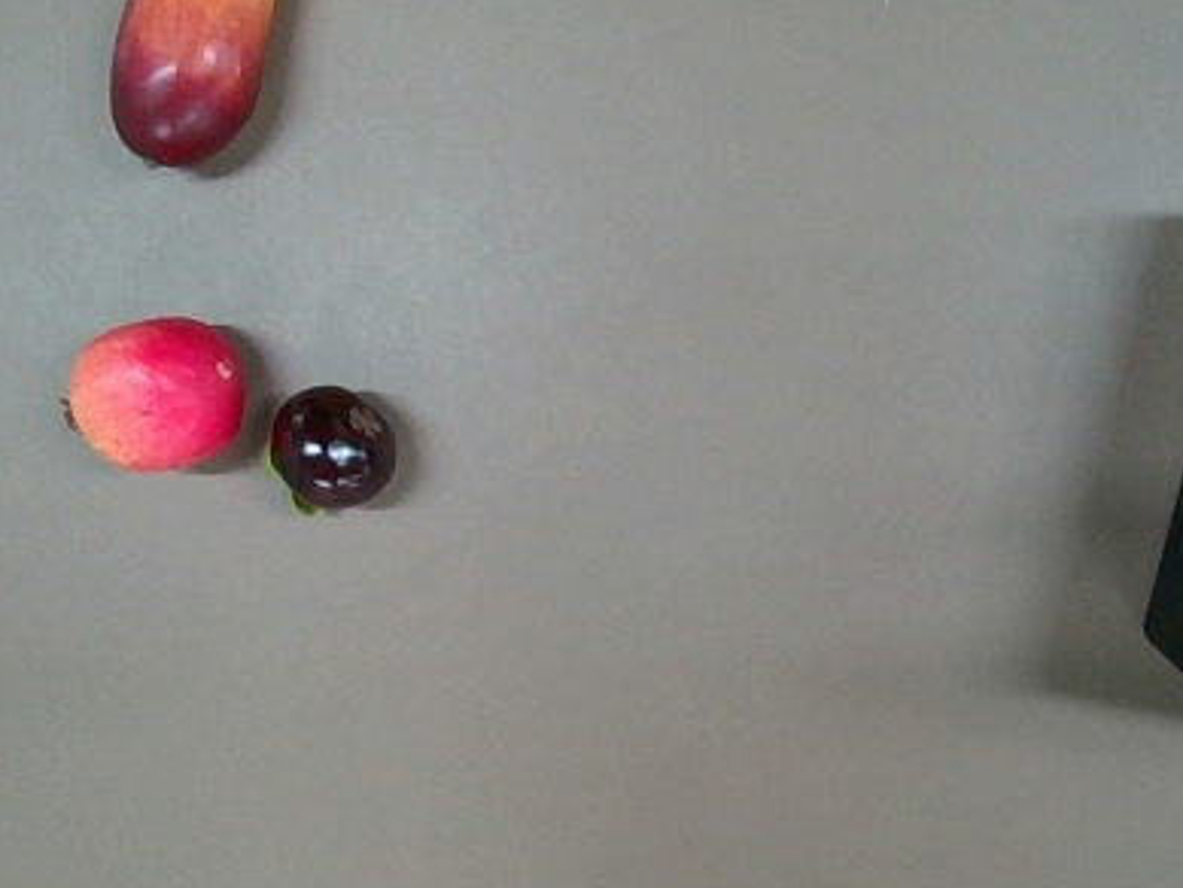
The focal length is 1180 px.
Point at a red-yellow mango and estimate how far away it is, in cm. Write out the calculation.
Pixel: (190, 44)
Endpoints: (119, 22), (265, 51)
Span in the image = √((265 − 119)² + (51 − 22)²) = 149 px
True span ≈ 6.5 cm
Distance from the camera = focal length × true span ÷ span in the image = 1180 × 6.5 ÷ 149 = 51.5 cm
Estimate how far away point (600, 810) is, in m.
0.638
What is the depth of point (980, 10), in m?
0.577
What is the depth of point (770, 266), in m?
0.596
